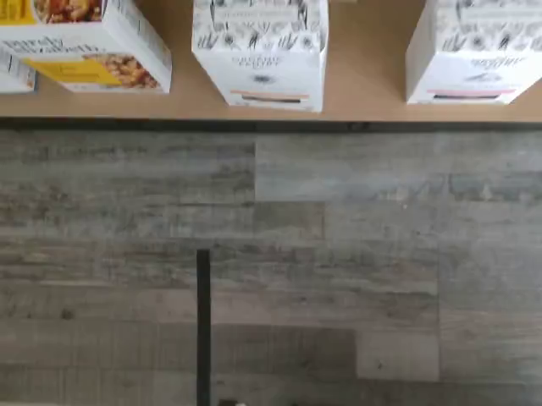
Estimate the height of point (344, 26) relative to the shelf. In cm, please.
It's 0.0 cm up.
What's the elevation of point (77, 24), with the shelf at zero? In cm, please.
Its height is 20.1 cm.
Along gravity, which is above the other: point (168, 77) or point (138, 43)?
Point (138, 43) is higher.
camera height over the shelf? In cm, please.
It's 63.0 cm up.
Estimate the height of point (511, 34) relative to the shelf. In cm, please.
It's 18.2 cm up.
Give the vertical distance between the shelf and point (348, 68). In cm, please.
It's 0.0 cm up.
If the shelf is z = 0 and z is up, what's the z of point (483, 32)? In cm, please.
It's 18.1 cm up.
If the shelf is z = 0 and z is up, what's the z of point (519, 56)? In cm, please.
Its height is 16.9 cm.
